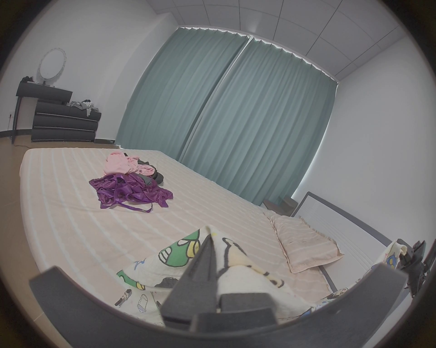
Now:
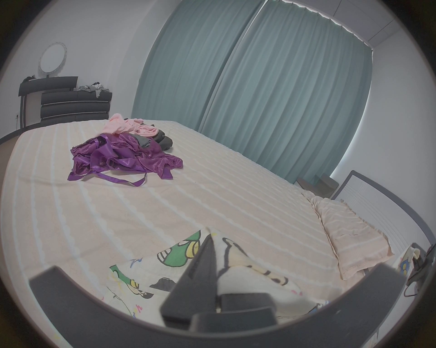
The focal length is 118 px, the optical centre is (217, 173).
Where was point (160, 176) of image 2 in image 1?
[160, 205]
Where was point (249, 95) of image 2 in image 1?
[223, 132]
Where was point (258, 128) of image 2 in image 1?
[230, 159]
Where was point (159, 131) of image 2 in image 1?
[155, 170]
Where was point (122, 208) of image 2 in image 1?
[144, 226]
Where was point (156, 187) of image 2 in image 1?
[159, 213]
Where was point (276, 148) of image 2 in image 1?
[244, 176]
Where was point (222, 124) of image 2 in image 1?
[200, 155]
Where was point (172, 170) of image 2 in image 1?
[166, 201]
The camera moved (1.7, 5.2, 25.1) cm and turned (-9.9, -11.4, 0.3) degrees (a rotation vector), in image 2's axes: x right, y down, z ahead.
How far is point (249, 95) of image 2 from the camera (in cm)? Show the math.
In image 1: (223, 132)
Lens distortion: too large to triangulate
Depth ≈ 115.7 cm
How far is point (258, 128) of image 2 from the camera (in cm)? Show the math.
In image 1: (230, 159)
Lens distortion: small
Without the rotation = (230, 159) rotated by (9.9, 11.4, -0.3) degrees = (256, 136)
Shift in y = 136 - 128 = 8 px, too small to triangulate
Depth ≈ 124.8 cm
